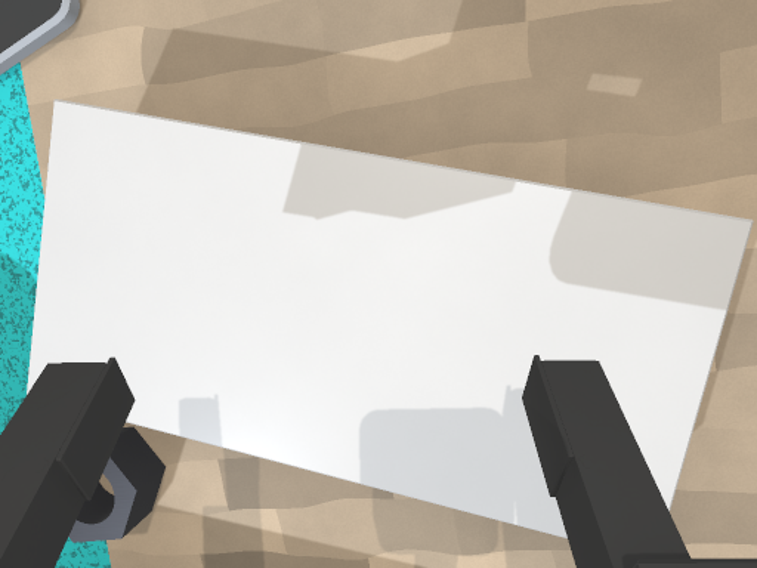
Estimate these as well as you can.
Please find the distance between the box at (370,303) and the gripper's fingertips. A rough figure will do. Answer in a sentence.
Right now, the box at (370,303) is 5 centimetres from the gripper tips.
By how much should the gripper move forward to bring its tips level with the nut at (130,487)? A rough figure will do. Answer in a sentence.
Ignoring sideways offset, the nut at (130,487) is ahead of the fingertips along the gripper's pointing direction by 3 centimetres.
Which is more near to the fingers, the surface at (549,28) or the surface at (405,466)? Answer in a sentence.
Checking the surface at (549,28) against the surface at (405,466), the one nearer my gripper is the surface at (405,466).
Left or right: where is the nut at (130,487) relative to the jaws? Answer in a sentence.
Measured against the claw, the nut at (130,487) lies left.
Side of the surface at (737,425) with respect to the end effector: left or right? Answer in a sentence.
To center on the surface at (737,425), the arm must translate right.
